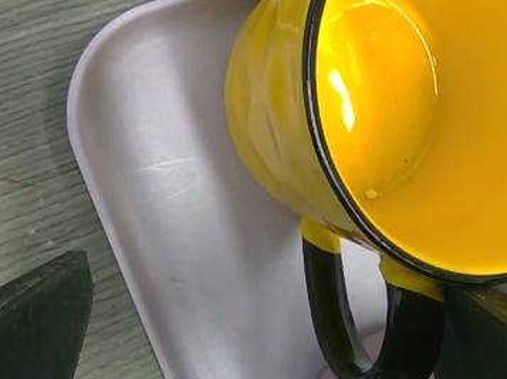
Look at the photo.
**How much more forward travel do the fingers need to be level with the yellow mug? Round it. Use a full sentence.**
Along the gripper's pointing direction, the yellow mug lies ahead of the fingertips by 7 cm.

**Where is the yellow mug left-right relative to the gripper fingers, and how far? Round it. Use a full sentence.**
In the left-right direction, the yellow mug is displaced from the claw by 6 cm to the right.

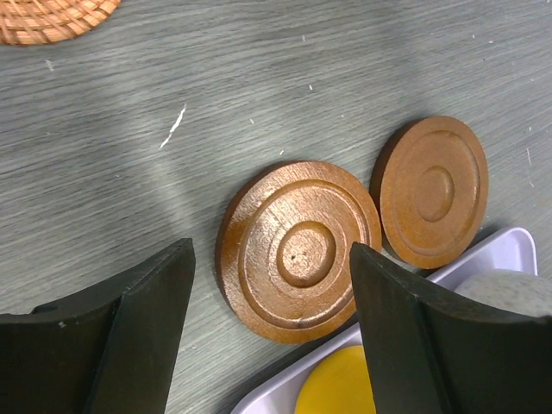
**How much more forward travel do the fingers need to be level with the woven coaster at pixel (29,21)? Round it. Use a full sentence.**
Along the gripper's pointing direction, the woven coaster at pixel (29,21) lies ahead of the fingertips by 6 cm.

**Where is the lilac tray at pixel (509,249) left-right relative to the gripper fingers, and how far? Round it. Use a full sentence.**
In the left-right direction, the lilac tray is displaced from the claw by 21 cm to the right.

